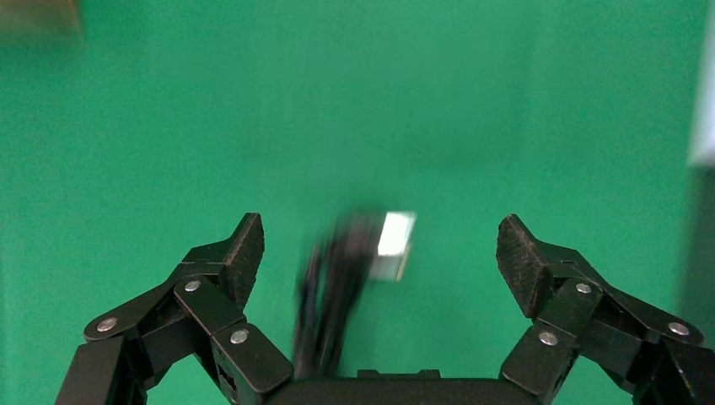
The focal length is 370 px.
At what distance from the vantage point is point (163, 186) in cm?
22.2

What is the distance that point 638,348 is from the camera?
3.73 inches

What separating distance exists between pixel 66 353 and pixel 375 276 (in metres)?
0.220

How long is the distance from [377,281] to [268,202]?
0.079 metres

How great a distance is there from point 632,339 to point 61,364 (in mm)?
325

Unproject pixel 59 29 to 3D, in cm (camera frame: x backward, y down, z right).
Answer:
(-21.1, -10.3, -17.3)

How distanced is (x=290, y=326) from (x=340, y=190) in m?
0.092

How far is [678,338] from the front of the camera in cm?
8.8

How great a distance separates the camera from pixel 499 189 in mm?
204

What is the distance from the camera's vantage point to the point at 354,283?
0.219 meters

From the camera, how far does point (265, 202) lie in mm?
217

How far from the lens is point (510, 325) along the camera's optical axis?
218mm

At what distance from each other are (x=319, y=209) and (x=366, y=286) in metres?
0.054

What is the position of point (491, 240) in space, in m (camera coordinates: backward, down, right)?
(-0.209, 0.019, 0.076)

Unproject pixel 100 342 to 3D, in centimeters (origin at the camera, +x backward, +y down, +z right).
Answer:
(-8.6, 3.2, -6.1)

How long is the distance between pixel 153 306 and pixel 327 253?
12.4cm

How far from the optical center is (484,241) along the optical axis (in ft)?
0.688

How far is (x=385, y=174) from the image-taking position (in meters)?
0.207
